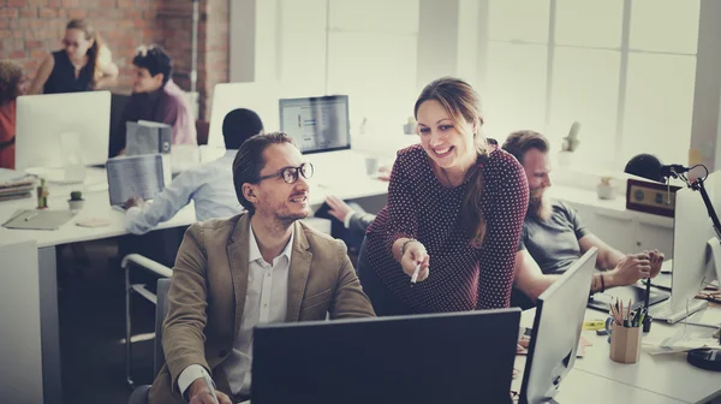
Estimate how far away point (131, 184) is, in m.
4.59
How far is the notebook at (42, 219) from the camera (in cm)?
432.8
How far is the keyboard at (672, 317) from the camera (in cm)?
332.0
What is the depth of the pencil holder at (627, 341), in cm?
283.6
